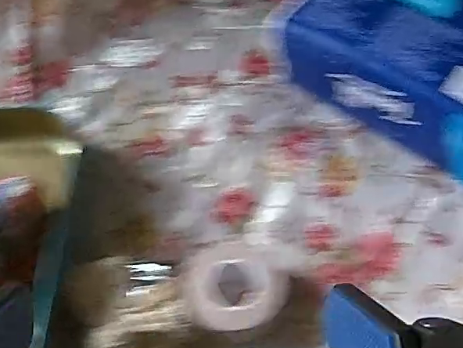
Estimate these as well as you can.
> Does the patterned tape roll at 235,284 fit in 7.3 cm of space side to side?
Yes
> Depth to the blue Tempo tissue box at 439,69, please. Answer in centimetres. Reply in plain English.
The estimated depth of the blue Tempo tissue box at 439,69 from the camera is 28.5 cm.
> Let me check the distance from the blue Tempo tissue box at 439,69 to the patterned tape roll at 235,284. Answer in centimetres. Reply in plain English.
The direct distance between the blue Tempo tissue box at 439,69 and the patterned tape roll at 235,284 works out to 15.5 cm.
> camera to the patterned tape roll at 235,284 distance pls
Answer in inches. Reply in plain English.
The patterned tape roll at 235,284 lies at roughly 11.6 in from the camera.
